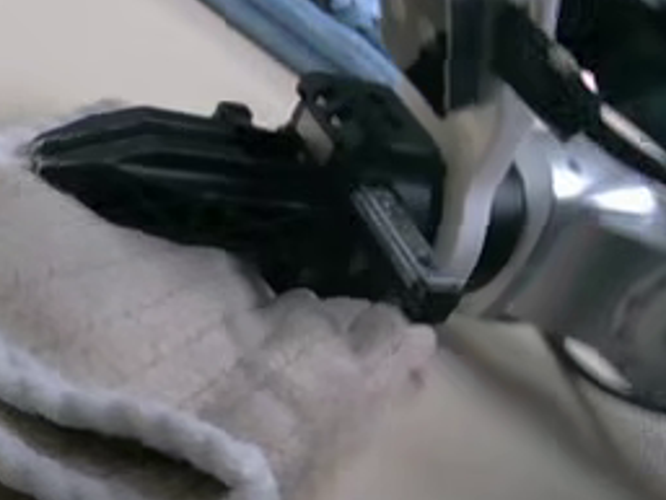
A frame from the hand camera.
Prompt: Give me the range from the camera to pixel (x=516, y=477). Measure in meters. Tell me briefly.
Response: About 0.284 metres.

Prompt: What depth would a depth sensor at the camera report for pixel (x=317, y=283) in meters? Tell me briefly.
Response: Roughly 0.280 metres.

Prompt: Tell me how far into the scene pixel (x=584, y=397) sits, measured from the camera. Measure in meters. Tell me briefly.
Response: About 0.352 metres.

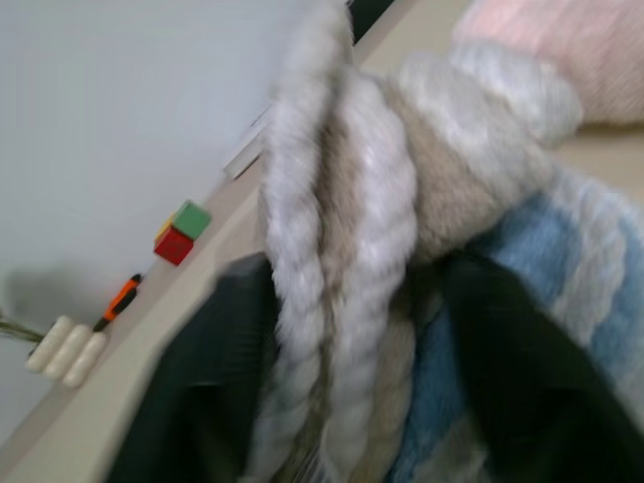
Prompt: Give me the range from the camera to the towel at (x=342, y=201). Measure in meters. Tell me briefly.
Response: About 0.082 metres.

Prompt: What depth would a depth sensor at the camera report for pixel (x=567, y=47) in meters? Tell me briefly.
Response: Roughly 0.145 metres.

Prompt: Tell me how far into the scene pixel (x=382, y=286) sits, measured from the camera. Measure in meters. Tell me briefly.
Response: About 0.076 metres.

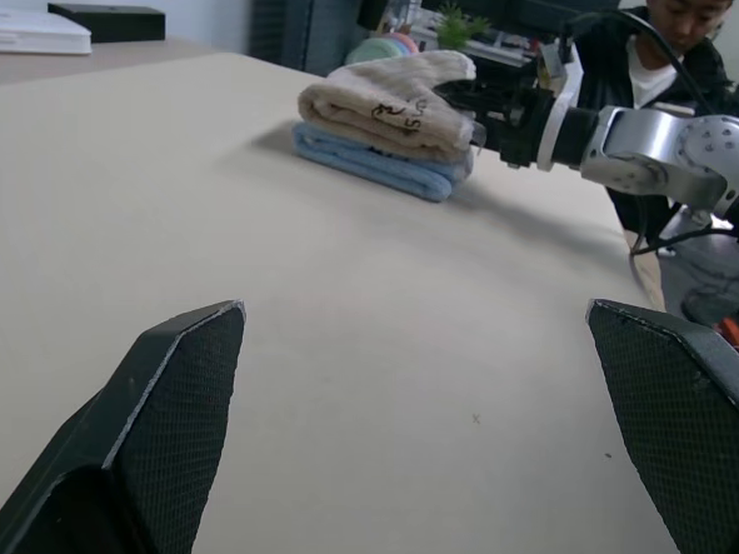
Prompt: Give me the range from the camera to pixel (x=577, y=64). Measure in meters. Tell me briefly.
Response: About 0.396 metres.

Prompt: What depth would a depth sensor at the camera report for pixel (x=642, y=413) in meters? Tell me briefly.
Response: Roughly 0.081 metres.

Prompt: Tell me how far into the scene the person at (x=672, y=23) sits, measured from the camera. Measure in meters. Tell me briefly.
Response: About 0.916 metres.

